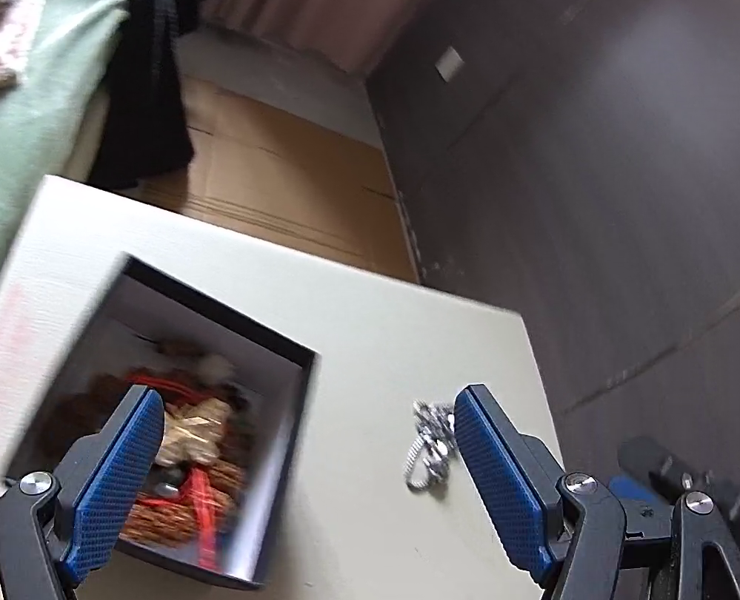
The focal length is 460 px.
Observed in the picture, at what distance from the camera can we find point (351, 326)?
1.045 ft

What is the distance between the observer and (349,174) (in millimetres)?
1239

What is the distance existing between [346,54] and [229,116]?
0.626 metres

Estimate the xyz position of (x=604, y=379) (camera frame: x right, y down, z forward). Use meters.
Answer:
(0.396, 0.136, 0.685)

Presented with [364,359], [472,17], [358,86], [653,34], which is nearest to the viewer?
[364,359]

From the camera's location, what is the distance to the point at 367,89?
1609 mm

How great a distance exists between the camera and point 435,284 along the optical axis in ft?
3.610

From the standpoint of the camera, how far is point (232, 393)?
22.6cm

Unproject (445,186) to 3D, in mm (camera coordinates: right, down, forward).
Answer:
(199, -288, 1143)

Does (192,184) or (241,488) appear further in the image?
(192,184)

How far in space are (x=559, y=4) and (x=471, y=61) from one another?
0.325 meters

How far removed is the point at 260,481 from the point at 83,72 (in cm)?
37.8

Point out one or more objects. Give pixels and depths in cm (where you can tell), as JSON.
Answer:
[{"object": "black open box", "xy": [281, 464], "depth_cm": 18.1}, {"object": "pale butterfly brooch", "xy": [195, 431], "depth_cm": 18.5}, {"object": "dark wall", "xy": [636, 124], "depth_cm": 69.8}, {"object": "silver ball chain", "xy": [430, 446]}]

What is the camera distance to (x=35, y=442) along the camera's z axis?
0.128m

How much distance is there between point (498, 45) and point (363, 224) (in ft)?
2.010

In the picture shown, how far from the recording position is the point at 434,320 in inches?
14.76

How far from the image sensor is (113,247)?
0.777ft

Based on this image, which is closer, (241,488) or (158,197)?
(241,488)
